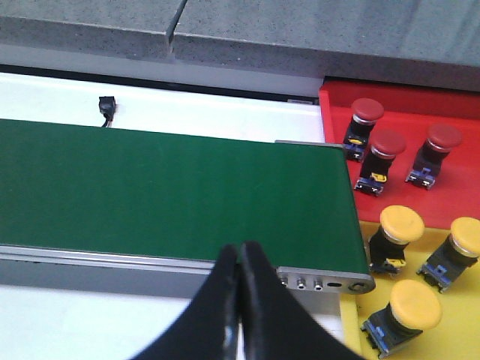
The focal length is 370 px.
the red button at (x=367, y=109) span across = 0.036 m
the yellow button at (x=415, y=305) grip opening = 0.035 m
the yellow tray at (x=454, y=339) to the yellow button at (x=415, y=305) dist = 0.102 m
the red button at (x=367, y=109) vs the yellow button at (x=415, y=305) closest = The yellow button
